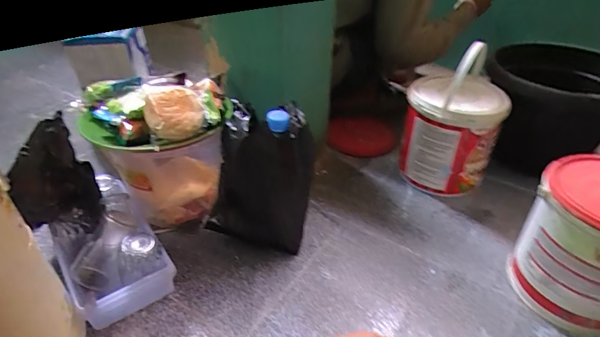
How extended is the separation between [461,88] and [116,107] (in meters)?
0.60

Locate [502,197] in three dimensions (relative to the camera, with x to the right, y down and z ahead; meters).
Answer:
(0.425, 0.062, 0.839)

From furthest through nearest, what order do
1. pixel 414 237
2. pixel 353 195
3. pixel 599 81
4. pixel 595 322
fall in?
pixel 599 81, pixel 353 195, pixel 414 237, pixel 595 322

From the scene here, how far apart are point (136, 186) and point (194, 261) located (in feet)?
0.54

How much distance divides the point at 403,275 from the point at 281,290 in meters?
0.20

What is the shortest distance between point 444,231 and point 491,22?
0.60 m

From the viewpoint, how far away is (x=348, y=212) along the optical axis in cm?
78.3

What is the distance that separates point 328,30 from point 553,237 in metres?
0.51

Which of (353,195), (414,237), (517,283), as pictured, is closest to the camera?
(517,283)

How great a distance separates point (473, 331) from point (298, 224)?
308mm

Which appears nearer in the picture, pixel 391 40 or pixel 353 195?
pixel 353 195

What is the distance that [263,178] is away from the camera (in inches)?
25.79

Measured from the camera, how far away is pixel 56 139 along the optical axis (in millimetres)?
576

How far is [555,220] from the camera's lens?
1.771ft

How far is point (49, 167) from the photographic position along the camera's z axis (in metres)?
0.58

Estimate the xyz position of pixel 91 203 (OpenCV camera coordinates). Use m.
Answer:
(-0.320, 0.054, 0.614)

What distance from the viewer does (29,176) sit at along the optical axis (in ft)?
1.94

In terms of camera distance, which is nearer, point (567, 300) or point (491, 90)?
point (567, 300)

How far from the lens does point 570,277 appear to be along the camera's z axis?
547mm

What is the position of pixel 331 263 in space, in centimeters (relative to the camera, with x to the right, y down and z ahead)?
(5.4, 16.4, 69.0)

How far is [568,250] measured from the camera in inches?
20.88

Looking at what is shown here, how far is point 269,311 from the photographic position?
23.98 inches

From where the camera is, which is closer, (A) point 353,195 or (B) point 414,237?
(B) point 414,237
